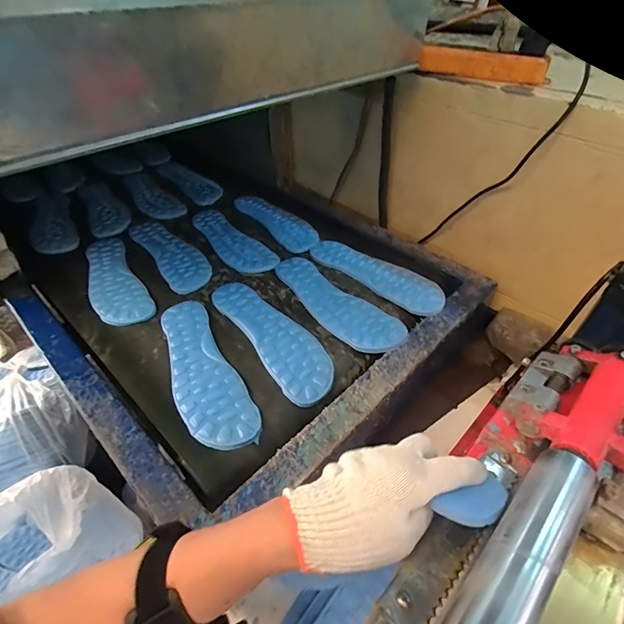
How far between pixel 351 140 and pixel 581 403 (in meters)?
0.62

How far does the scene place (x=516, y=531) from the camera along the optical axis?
0.804 ft

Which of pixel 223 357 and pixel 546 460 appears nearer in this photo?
pixel 546 460

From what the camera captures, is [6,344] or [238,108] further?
[6,344]

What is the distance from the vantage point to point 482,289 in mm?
641

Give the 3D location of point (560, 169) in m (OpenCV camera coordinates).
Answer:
(0.340, -0.195, 0.534)

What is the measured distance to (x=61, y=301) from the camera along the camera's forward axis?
0.63m

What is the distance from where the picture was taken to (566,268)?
59.9cm

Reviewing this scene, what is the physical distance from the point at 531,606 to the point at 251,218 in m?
0.76

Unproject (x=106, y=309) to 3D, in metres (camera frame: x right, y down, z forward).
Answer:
(-0.315, -0.004, 0.598)

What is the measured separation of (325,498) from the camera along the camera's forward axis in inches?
10.34

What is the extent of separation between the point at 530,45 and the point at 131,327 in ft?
2.30

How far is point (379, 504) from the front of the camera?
0.25m

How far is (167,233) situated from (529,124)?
2.082 feet

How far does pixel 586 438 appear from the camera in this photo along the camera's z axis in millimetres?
293

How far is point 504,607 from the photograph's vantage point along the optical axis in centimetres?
21.6

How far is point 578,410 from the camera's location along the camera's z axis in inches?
12.54

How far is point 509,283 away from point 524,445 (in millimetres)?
402

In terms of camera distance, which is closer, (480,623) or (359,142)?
(480,623)

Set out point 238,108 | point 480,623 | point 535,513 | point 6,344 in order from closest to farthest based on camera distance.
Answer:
1. point 480,623
2. point 535,513
3. point 238,108
4. point 6,344

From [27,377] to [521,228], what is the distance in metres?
1.05

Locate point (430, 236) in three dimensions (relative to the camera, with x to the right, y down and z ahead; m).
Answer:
(0.220, -0.141, 0.722)

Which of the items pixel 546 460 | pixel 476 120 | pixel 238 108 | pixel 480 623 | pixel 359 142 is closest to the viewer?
pixel 480 623
